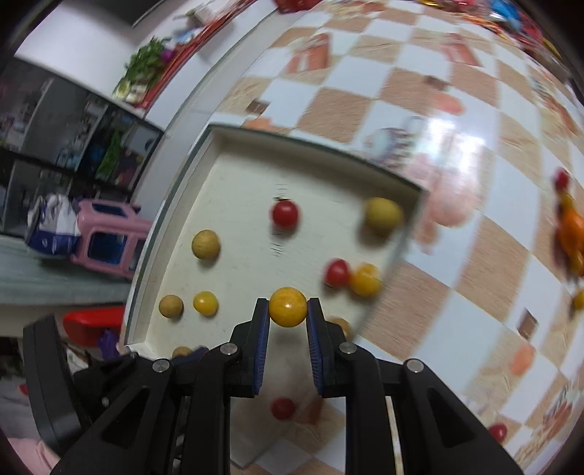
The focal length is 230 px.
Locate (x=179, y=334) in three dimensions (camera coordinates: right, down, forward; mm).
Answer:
(-119, 94, 217)

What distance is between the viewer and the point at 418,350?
5.30 inches

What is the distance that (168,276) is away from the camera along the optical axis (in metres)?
0.233

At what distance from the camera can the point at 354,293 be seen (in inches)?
6.21

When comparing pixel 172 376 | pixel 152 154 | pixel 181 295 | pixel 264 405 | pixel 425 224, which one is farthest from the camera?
pixel 152 154

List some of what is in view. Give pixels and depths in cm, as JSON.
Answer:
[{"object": "yellow tomato", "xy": [287, 306], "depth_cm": 11.3}]

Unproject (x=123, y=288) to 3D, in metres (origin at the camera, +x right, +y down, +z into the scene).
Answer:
(-0.988, 0.236, 1.091)

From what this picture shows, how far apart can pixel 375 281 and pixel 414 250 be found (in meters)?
0.044

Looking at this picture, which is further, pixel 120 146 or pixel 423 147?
pixel 120 146

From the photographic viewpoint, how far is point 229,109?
231 mm

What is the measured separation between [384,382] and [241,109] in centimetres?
28.2

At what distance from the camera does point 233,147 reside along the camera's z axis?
21.8cm

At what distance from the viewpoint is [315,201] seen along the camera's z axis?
0.176m

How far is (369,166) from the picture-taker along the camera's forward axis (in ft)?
0.446

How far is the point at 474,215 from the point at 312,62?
0.795ft

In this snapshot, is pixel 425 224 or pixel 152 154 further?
pixel 152 154

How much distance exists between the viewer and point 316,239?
17.2cm

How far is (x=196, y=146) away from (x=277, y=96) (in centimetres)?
10.6
